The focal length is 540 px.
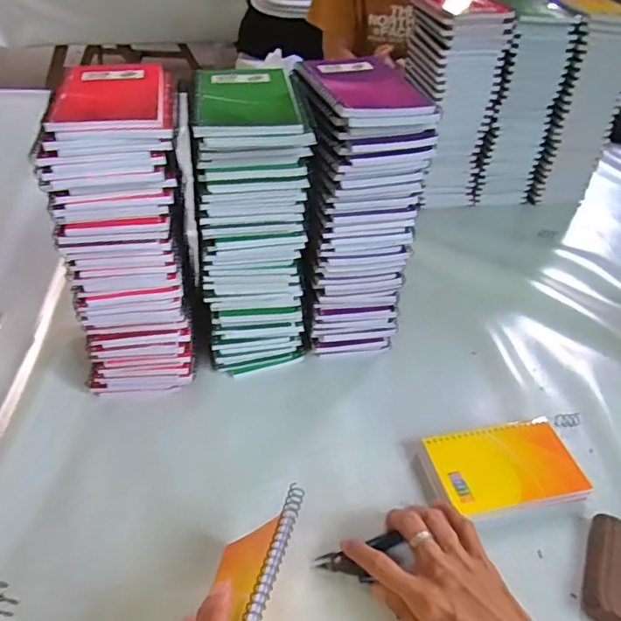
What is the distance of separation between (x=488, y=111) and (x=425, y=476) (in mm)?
547

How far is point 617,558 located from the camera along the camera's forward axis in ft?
1.40

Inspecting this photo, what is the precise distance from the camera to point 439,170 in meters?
0.82

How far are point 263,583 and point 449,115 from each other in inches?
26.03

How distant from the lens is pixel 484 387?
0.59 metres

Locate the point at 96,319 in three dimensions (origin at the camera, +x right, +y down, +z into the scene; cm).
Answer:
(-19.6, 0.8, 49.3)

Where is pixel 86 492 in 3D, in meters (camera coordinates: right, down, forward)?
(-0.192, 0.156, 0.462)

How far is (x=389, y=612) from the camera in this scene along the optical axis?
39.4 centimetres

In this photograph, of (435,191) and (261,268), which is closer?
(261,268)

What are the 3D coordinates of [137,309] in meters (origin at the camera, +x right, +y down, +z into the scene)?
(-0.158, -0.001, 0.491)

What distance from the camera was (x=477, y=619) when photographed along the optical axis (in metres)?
0.35

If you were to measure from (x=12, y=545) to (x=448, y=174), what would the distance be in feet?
2.37

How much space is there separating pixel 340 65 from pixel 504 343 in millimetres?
362

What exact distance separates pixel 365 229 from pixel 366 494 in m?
0.24

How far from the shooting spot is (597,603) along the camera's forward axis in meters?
0.40

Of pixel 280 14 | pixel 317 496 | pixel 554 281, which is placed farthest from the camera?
pixel 280 14

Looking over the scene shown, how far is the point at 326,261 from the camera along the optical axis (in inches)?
20.26

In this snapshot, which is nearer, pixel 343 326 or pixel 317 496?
pixel 317 496

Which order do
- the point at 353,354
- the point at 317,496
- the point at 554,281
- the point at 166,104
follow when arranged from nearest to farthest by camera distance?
the point at 166,104
the point at 317,496
the point at 353,354
the point at 554,281

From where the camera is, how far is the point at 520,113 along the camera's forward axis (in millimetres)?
796

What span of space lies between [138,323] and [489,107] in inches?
23.06

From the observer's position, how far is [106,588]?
1.331ft
